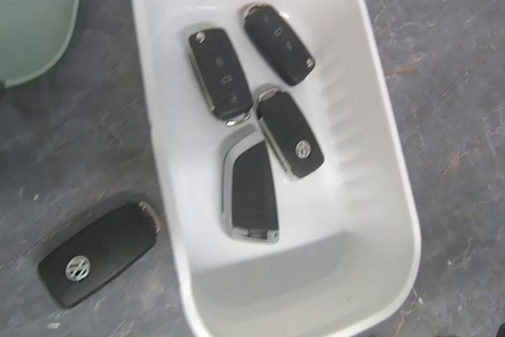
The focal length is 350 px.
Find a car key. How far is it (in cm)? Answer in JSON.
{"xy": [218, 68], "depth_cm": 25.9}
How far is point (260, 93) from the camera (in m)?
0.287
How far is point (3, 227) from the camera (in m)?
0.209
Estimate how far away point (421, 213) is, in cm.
33.2
